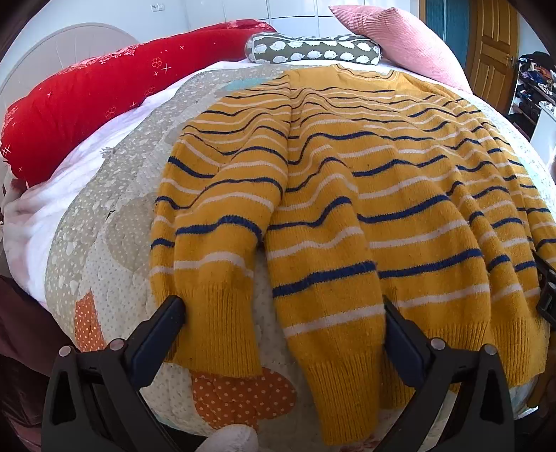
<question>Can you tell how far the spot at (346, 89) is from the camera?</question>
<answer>29.5 centimetres</answer>
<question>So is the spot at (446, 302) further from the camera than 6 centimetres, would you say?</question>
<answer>Yes</answer>
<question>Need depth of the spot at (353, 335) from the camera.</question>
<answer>8.2 centimetres</answer>
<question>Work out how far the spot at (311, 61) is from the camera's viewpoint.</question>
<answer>49.2 centimetres</answer>
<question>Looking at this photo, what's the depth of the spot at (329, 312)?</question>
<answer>9.0 centimetres</answer>
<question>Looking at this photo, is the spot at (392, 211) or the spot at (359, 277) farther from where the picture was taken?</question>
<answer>The spot at (392, 211)</answer>
